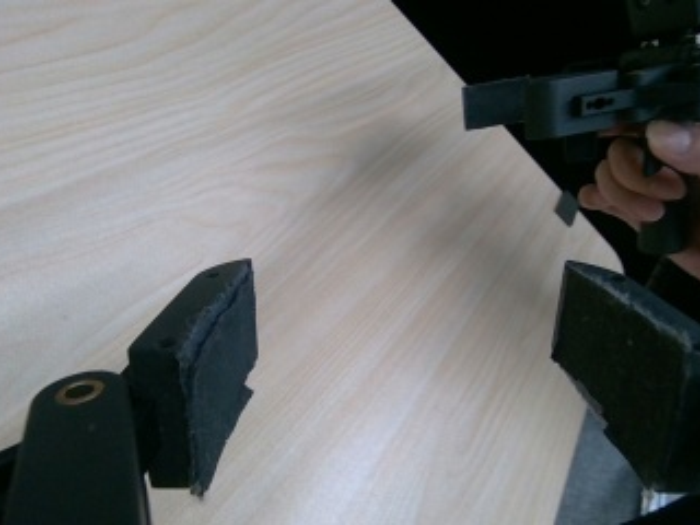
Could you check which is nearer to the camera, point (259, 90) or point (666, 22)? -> point (666, 22)
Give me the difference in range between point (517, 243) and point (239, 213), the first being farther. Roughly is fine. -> 122 millimetres
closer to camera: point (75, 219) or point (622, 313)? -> point (622, 313)
